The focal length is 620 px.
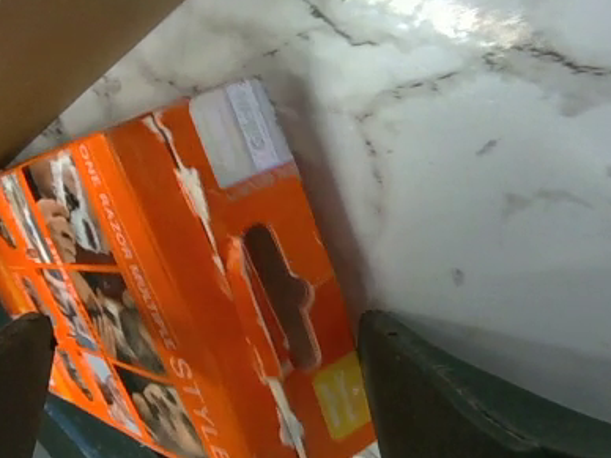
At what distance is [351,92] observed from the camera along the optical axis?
0.130 metres

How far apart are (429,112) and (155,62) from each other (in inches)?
3.22

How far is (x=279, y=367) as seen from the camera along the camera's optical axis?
0.137 m

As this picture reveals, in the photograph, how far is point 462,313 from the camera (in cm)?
13.5

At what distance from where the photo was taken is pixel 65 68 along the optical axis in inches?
6.12

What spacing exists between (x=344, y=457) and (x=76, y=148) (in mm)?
95

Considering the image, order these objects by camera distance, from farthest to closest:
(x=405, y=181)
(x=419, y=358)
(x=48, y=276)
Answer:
(x=48, y=276) → (x=405, y=181) → (x=419, y=358)

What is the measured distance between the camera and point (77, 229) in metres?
0.151

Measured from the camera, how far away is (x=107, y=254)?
14.4cm

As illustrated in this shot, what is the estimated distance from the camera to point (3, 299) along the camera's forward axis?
239mm

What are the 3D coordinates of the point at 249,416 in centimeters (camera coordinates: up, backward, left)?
(-4.1, -13.5, 1.2)

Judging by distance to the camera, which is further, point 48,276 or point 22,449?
point 48,276

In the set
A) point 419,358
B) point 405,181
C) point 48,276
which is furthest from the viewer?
point 48,276

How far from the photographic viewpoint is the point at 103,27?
0.455 ft

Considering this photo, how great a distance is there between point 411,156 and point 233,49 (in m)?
0.051

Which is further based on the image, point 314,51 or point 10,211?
point 10,211

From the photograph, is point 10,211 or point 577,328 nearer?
point 577,328

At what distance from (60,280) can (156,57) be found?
0.071 meters

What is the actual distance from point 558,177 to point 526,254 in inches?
0.66

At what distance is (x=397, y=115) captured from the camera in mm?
125

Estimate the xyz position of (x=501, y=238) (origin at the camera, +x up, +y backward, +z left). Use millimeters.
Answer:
(-2, -122, -37)

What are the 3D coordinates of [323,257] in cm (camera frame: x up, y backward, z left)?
(-0.7, -14.3, -0.4)

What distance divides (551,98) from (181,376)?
0.097 meters
